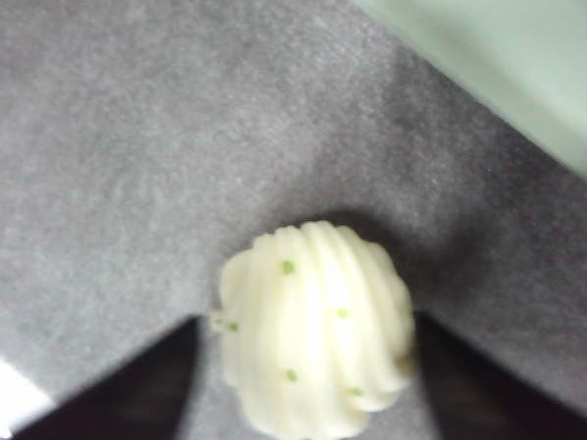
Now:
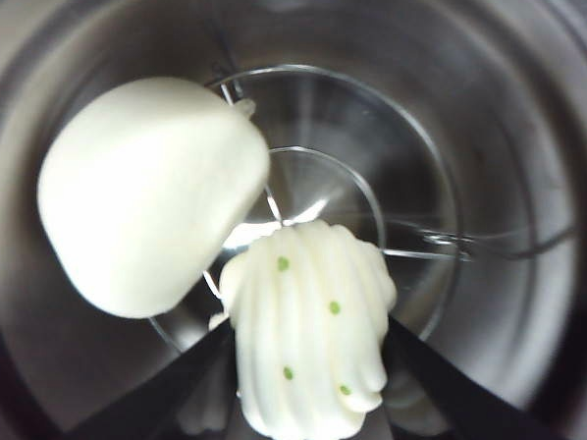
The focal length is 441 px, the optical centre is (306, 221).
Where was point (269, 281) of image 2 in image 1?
moved
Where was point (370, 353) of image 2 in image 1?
moved
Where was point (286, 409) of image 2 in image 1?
moved
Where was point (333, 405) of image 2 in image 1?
moved
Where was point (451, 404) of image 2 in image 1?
on the gripper
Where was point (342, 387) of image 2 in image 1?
moved
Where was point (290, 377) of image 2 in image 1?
moved
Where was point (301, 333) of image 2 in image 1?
moved
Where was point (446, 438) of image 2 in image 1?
on the gripper
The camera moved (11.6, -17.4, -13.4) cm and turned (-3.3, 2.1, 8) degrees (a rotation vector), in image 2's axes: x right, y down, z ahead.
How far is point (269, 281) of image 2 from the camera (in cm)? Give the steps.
Same point in image 1: it moved, so can't triangulate
Depth by eye ≈ 10.8 cm
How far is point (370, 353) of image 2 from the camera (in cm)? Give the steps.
Same point in image 1: it moved, so can't triangulate
Depth by eye ≈ 10.2 cm
